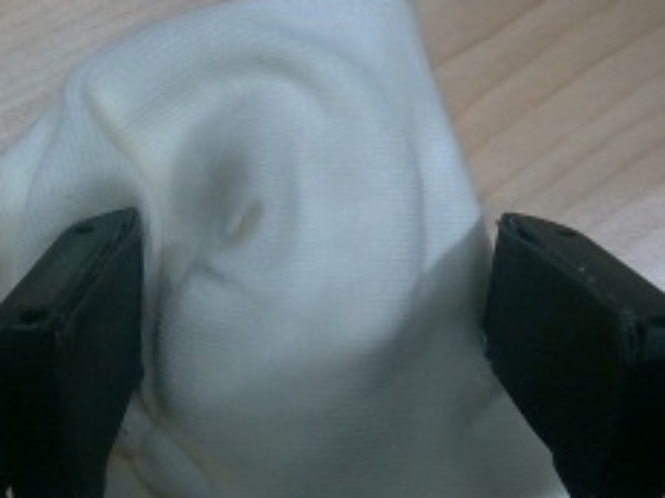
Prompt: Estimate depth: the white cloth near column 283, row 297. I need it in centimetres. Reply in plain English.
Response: That's 9.2cm.

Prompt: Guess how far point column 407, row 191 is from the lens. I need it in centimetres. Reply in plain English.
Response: Approximately 9.7cm.

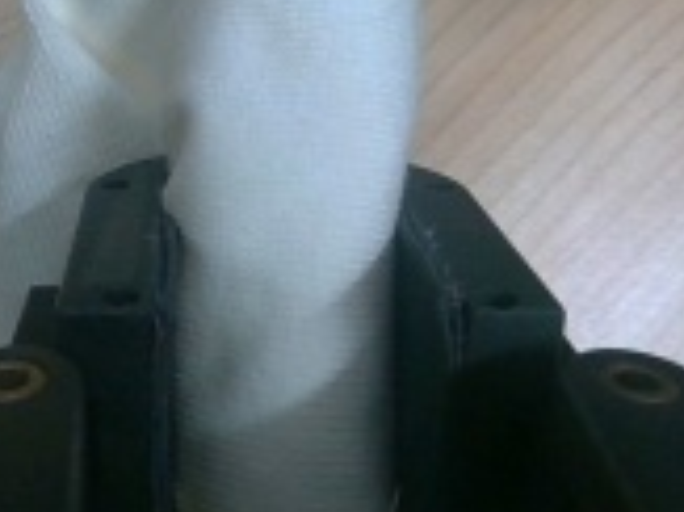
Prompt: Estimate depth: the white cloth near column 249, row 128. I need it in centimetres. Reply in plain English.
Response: That's 8.8cm.

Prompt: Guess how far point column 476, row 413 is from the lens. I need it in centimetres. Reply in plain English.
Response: Approximately 8.1cm.

